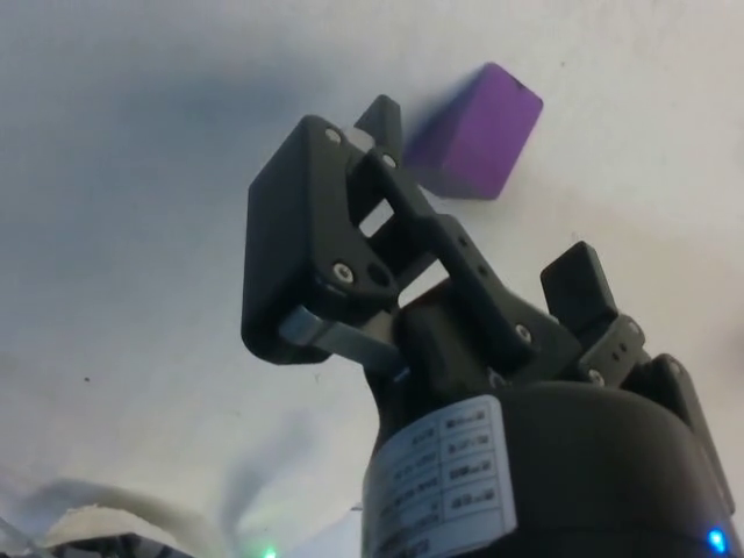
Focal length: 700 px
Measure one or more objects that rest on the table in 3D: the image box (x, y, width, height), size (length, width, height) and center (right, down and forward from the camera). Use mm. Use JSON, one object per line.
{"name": "purple block", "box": [405, 63, 138, 136], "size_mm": [49, 29, 32], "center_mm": [37, -50, 265]}

